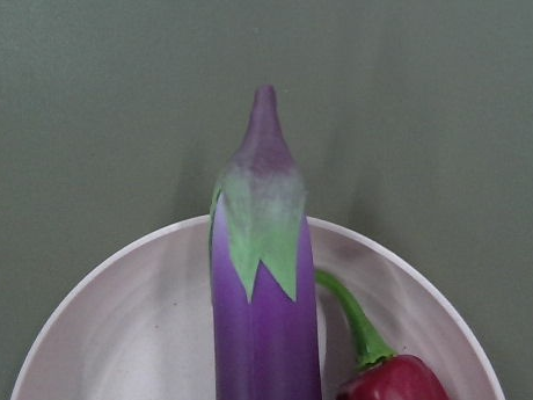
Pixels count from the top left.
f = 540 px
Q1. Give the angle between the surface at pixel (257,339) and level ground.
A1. ~13°

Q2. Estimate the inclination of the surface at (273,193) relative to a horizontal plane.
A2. ~18°

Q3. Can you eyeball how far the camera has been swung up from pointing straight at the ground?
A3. ~8°

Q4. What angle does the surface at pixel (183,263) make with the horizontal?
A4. ~45°

